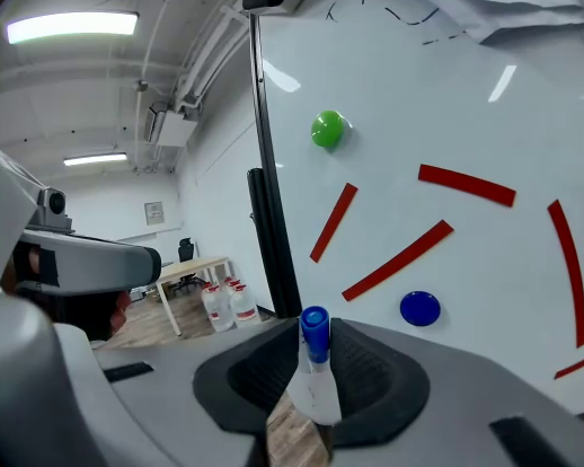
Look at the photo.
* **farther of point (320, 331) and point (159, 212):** point (159, 212)
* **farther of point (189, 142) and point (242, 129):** point (189, 142)
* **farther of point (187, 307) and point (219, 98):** point (187, 307)
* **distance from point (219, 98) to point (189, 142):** 143 centimeters
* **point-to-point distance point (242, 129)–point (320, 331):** 210 centimeters
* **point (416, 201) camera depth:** 9 centimeters
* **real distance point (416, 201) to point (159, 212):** 503 centimeters
